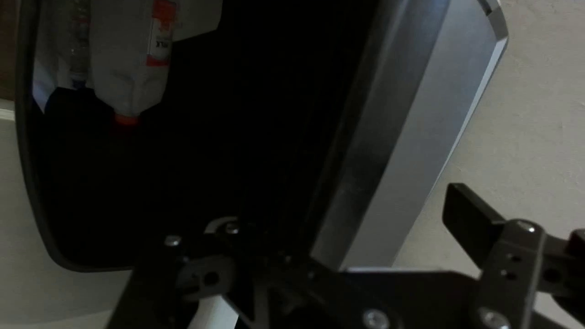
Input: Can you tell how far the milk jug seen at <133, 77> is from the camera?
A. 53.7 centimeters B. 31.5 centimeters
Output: A. 53.7 centimeters
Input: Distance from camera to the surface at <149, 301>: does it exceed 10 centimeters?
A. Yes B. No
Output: B. No
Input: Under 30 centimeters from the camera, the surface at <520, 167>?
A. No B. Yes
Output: A. No
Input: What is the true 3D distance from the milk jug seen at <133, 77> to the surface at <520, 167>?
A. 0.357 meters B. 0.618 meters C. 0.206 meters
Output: B. 0.618 meters
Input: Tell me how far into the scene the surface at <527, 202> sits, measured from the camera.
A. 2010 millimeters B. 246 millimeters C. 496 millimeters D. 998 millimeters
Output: C. 496 millimeters
